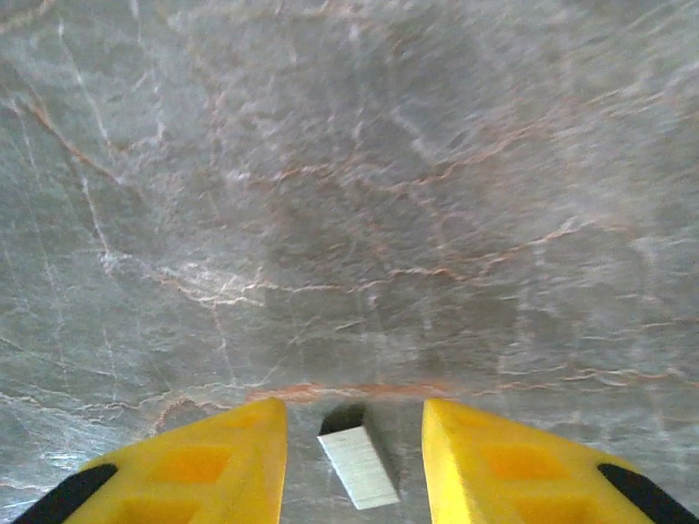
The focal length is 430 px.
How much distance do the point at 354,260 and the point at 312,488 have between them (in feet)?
0.24

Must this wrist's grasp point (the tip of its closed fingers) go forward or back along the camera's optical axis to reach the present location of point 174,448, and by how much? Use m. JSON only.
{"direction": "back", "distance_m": 0.024}

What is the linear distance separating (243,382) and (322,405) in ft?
0.07

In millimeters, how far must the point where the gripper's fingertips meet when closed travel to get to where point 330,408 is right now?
19

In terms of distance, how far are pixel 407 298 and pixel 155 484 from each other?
5.9 cm

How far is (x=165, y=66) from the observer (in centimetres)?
8.4

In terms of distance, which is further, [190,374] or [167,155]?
[190,374]

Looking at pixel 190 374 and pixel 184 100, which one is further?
pixel 190 374

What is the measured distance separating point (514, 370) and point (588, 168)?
0.05m

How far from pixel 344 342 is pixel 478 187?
0.05 meters

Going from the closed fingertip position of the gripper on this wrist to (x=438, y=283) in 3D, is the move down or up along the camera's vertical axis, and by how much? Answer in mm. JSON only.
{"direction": "up", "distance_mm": 30}

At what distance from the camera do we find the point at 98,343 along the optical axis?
111mm

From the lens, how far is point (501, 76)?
0.257 ft

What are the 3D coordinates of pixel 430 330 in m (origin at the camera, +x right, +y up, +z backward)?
(0.018, -0.017, -0.099)

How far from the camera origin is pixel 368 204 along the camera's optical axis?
90 mm

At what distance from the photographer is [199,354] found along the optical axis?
0.11 m

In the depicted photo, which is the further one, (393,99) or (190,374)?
(190,374)

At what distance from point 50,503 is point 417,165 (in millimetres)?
79

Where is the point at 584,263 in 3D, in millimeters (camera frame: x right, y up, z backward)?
(49, -1, -89)

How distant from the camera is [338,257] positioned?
9.5 cm

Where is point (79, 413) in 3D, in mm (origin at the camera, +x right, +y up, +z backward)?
(-79, -44, -121)

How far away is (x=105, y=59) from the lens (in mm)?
85

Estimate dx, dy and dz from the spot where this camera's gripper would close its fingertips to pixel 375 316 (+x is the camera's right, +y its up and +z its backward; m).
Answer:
(0.005, 0.022, -0.006)

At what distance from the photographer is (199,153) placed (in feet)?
0.29

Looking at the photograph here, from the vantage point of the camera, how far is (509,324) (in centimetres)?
9.6
